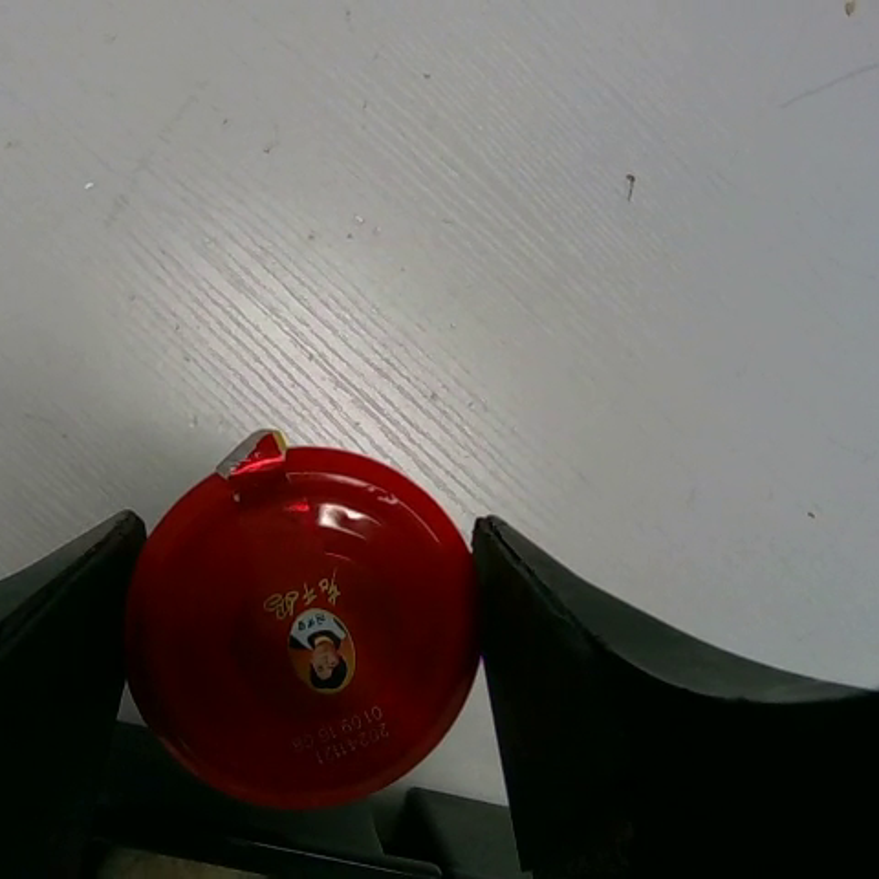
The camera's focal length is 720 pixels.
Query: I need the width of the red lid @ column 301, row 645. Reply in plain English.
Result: The red lid @ column 301, row 645: about 6.3 centimeters.
